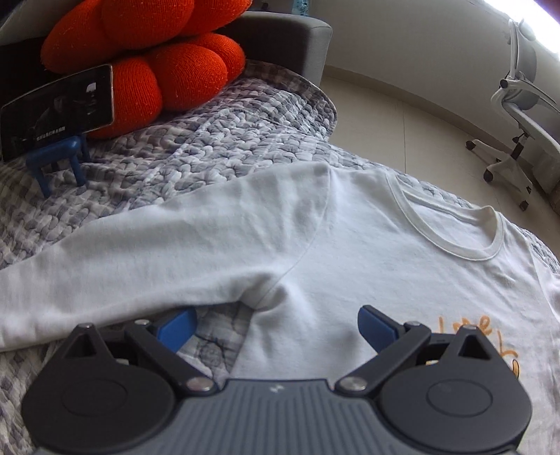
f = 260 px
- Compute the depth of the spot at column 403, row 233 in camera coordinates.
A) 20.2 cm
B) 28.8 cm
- A
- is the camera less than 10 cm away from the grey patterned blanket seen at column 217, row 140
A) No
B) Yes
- A
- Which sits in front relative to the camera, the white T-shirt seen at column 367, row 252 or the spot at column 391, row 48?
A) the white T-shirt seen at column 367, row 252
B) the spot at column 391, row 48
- A
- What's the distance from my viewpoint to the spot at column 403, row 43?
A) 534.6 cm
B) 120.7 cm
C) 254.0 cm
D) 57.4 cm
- B
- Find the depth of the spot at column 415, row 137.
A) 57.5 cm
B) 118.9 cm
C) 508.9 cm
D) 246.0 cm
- B
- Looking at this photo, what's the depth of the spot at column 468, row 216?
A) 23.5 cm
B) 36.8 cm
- A
